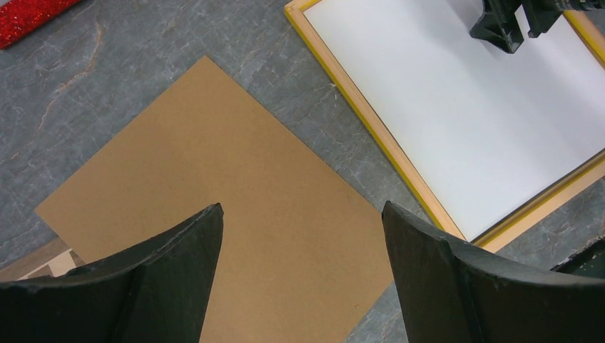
Question: Does the board at <488, 130> appear on the left or right relative to the tool tip?
Answer: Right

Question: how far ahead of the gripper tips is the board at <488, 130> along its axis
No need to be exact.
Answer: 235 mm

